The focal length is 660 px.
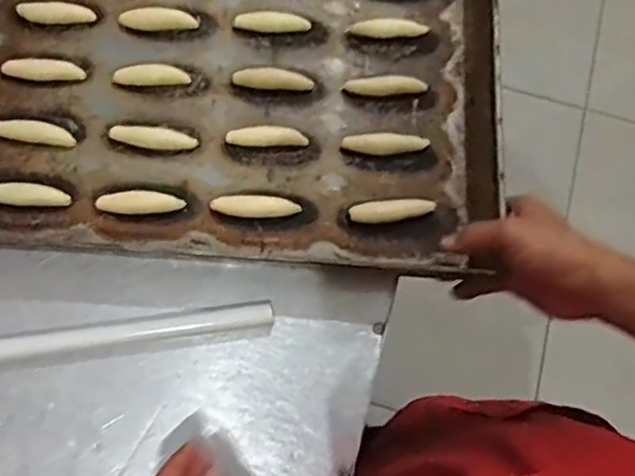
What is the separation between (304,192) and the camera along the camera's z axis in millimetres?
610

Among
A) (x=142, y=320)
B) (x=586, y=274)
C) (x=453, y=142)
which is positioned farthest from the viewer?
(x=453, y=142)

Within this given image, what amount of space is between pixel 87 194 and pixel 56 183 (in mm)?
30

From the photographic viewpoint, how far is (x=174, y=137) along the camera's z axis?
1.972 feet

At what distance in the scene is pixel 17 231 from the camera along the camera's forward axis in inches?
22.26

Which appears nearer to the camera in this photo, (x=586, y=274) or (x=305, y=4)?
(x=586, y=274)

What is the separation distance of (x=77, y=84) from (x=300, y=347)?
323mm

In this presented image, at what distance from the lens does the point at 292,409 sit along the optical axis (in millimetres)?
573

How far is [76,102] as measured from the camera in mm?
603

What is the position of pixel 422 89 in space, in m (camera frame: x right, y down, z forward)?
(0.098, -0.143, 0.640)

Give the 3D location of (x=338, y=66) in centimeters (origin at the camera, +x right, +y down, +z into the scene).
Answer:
(1.9, -16.7, 64.3)

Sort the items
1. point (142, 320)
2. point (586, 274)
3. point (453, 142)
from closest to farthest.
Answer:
point (586, 274) → point (142, 320) → point (453, 142)

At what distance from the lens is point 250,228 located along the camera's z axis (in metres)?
0.601

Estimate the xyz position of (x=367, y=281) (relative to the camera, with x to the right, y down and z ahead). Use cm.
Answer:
(4.4, 3.8, 60.5)

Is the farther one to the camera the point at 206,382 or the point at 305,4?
the point at 305,4

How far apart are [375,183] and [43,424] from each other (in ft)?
1.188

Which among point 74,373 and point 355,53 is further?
point 355,53

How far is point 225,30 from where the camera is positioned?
637 millimetres

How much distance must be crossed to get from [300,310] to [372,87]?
0.226m

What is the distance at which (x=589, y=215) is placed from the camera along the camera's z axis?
1729 mm

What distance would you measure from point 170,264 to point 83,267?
0.258 ft

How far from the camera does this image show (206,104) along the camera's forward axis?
61.6 centimetres

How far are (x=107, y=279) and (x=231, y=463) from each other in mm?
192
